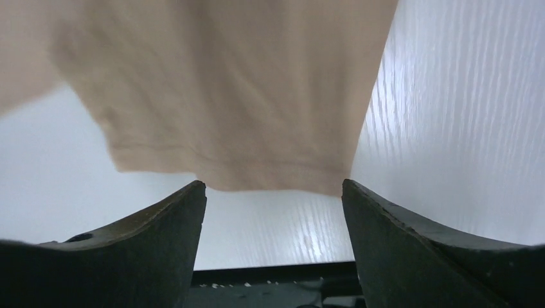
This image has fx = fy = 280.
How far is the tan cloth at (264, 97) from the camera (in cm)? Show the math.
Real size ~ 19.5 cm
Edges: (80, 97), (369, 97)
Apparent size = 369 - 80 = 289 px
Depth = focal length * real size / apparent size = 280 * 19.5 / 289 = 18.9 cm
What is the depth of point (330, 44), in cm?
15.9
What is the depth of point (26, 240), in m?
0.263
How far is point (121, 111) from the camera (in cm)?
19.2
